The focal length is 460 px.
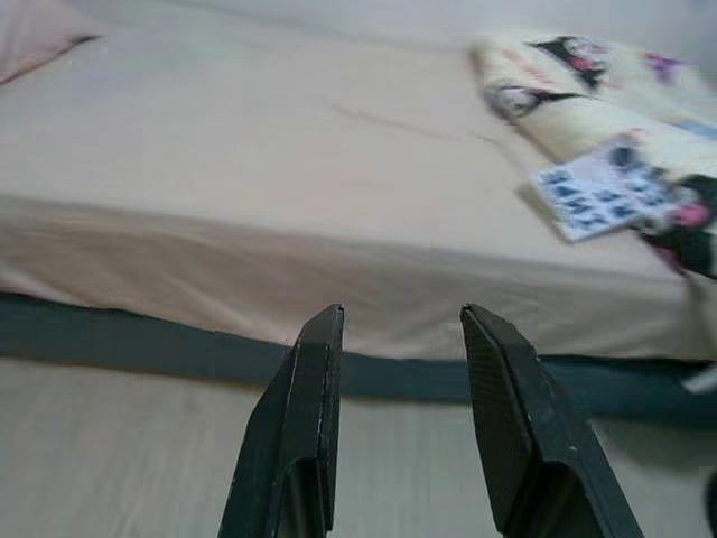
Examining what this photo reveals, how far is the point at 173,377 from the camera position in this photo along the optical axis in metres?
0.927

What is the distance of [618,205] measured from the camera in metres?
0.749

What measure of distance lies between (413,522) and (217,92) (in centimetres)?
88.4

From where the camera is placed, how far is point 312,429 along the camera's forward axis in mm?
69

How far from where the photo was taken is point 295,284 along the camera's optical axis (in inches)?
28.11

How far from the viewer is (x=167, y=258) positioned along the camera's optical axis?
2.262 ft

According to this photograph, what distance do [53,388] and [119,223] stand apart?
45.2cm

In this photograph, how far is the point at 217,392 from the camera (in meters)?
0.915

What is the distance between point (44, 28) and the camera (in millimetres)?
886

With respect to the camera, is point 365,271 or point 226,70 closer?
point 365,271

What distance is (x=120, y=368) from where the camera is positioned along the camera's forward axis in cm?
93.0

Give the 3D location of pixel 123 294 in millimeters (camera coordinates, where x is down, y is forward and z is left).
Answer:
(51, 736, 385)

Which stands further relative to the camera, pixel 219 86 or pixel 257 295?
pixel 219 86

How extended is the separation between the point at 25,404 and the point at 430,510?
30.67 inches

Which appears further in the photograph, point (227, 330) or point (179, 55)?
point (179, 55)

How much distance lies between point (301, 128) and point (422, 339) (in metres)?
0.448

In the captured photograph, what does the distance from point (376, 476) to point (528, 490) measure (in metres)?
0.848

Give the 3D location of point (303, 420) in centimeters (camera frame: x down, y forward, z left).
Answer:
(2.5, 7.1, 0.9)

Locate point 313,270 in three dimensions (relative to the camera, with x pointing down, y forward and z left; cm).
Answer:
(1.2, 69.6, 7.2)

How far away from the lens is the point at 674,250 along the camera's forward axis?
0.710 metres

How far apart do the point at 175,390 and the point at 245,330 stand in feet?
0.879
